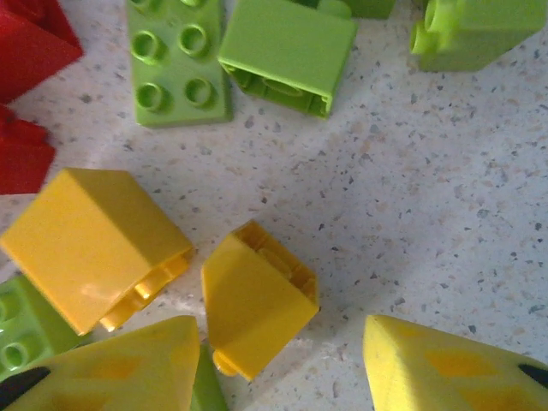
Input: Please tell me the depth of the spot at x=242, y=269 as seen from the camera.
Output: Maybe 0.091 metres.
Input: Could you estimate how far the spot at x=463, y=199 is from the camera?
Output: The spot at x=463, y=199 sits about 0.111 metres away.
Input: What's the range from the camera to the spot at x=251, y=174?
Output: Its depth is about 0.119 metres.
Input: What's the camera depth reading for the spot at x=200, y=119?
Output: Looks like 0.110 metres.
